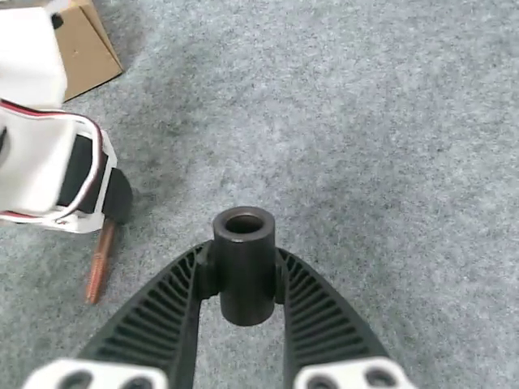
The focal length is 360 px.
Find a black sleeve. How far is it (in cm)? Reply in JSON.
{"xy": [244, 286], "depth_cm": 11.2}
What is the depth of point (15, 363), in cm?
22.1
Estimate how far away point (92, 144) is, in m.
0.177
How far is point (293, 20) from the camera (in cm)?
31.1
